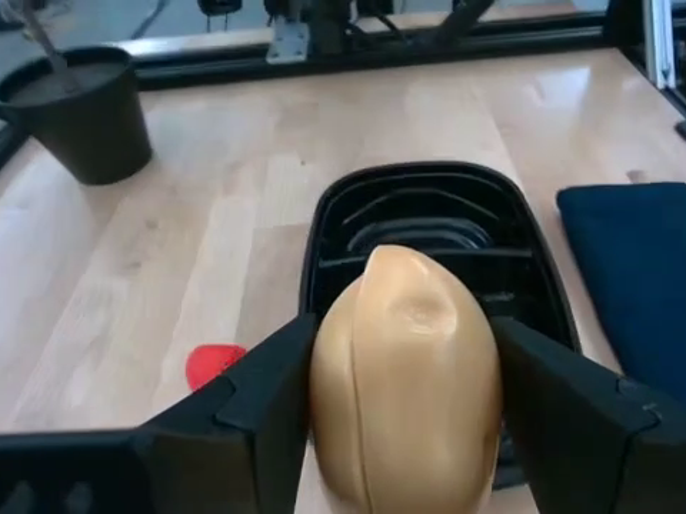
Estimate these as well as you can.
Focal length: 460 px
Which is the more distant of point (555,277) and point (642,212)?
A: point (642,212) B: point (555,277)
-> A
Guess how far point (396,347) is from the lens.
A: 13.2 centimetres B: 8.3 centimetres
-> B
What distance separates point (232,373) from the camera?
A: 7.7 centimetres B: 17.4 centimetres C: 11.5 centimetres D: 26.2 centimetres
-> A
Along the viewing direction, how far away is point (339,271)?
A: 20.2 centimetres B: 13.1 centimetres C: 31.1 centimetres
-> C
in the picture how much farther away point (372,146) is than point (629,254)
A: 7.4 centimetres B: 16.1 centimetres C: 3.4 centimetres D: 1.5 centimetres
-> B
